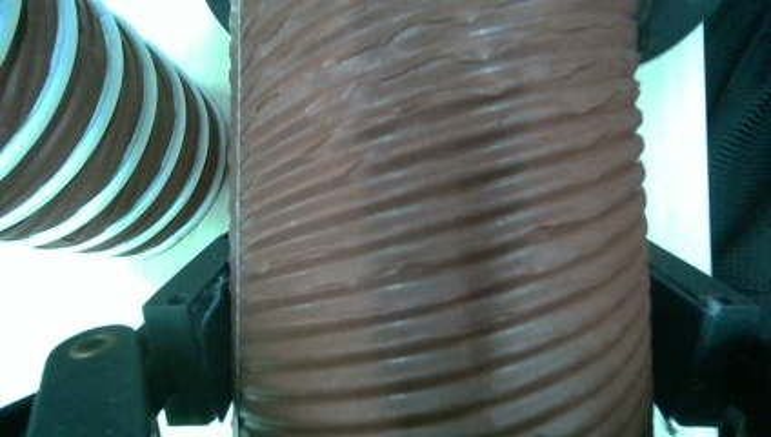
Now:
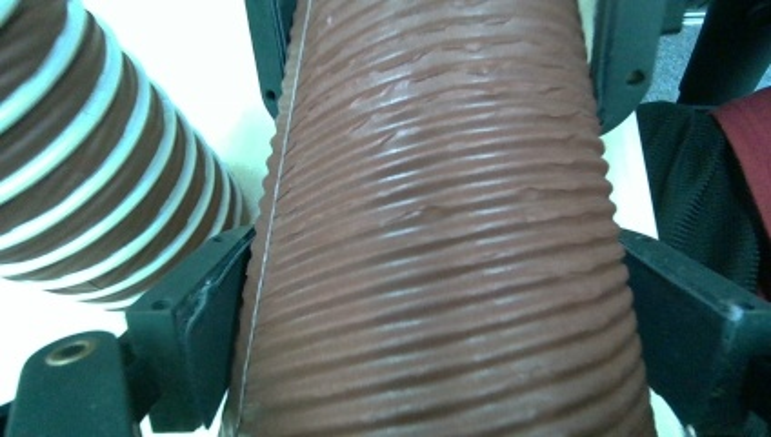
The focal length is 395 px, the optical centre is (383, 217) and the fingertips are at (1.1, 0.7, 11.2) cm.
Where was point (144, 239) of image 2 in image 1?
[113, 190]
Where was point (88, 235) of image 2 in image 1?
[44, 194]
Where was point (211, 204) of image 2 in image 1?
[187, 140]
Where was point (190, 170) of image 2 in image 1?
[152, 105]
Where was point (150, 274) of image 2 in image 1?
[129, 224]
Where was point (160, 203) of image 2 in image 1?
[123, 148]
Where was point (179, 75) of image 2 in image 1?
out of view
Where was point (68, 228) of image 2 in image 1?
[17, 188]
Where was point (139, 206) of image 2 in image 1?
[96, 156]
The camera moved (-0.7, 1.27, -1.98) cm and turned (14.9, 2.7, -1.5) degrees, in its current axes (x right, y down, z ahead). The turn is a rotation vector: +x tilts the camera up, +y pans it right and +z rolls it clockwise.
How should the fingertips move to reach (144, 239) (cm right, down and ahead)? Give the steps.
Match in image 1: (113, 190)
Lens distortion: small
Without the rotation = (113, 190) rotated by (-14.9, -2.7, 1.5) degrees = (80, 287)
Shift in x = 80 - 144 = -64 px
Pixels from centre = 80 - 383 = -303 px
Depth = (focal length × move right - pixels from centre × move ahead) / shift = (395 × (-0.7) - (-303) × (-1.98)) / (-64) = (-276.5 - 599.94) / (-64) = -876.44 / (-64) = 13.7 cm
Right of the camera = (x - centre x) × depth / focal length = (144 - 383) × 13.7 / 395 = -8.3 cm
Down from the camera = (y - centre y) × depth / focal length = (239 - 217) × 13.7 / 395 = 0.8 cm
Offset = (right, down, depth) - fingertips = (-8.3, 0.8, 13.7) - (1.1, 0.7, 11.2) = (-9.4, 0.1, 2.5) cm
Between the fingers? no
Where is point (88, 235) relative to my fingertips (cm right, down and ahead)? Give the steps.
Match in image 1: (44, 194)
Lens distortion: small
Without the rotation = (44, 194) rotated by (-14.9, -2.7, 1.5) degrees = (4, 289)
Shift in x = 4 - 88 = -84 px
Pixels from centre = 4 - 383 = -379 px
Depth = (focal length × move right - pixels from centre × move ahead) / shift = (395 × (-0.7) - (-379) × (-1.98)) / (-84) = (-276.5 - 750.42) / (-84) = -1026.92 / (-84) = 12.2 cm
Right of the camera = (x - centre x) × depth / focal length = (88 - 383) × 12.2 / 395 = -9.1 cm
Down from the camera = (y - centre y) × depth / focal length = (235 - 217) × 12.2 / 395 = 0.6 cm
Offset = (right, down, depth) - fingertips = (-9.1, 0.6, 12.2) - (1.1, 0.7, 11.2) = (-10.2, -0.1, 1.0) cm
Between the fingers? no
